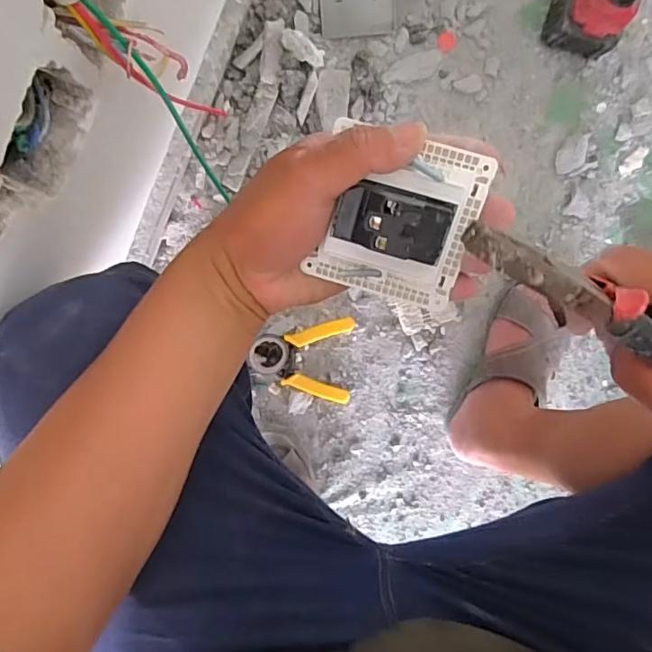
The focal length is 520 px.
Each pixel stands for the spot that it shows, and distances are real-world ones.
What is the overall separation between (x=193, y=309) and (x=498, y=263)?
0.151 m

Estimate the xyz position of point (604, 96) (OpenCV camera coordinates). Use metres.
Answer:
(0.345, -0.284, 0.645)

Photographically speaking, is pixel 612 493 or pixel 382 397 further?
pixel 382 397

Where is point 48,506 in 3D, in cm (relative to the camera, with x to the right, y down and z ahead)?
(-12.6, 8.2, 23.6)

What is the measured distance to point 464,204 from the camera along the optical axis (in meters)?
0.261

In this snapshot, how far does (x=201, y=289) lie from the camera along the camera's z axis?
26.7 cm

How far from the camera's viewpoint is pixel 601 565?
0.332 m

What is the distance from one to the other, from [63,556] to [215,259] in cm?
15.4

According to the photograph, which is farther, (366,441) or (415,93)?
(366,441)

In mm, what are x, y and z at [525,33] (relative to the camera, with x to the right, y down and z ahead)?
(241, -353, 627)

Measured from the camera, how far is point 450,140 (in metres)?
0.256

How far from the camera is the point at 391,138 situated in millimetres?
241

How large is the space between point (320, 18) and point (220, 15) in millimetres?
129

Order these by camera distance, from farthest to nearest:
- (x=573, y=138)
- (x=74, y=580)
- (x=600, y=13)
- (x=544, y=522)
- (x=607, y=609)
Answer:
(x=573, y=138) → (x=600, y=13) → (x=544, y=522) → (x=607, y=609) → (x=74, y=580)

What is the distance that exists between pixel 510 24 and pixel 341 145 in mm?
522

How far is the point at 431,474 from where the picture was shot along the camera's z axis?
0.725 metres

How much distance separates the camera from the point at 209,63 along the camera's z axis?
527mm

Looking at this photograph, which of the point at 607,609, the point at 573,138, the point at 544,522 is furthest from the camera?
the point at 573,138

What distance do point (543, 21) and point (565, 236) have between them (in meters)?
0.261

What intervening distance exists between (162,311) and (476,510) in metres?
0.615

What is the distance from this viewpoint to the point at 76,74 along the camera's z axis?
29.6 cm

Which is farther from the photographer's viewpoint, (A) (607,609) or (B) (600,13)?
(B) (600,13)

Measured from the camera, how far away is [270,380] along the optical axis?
67.5 cm
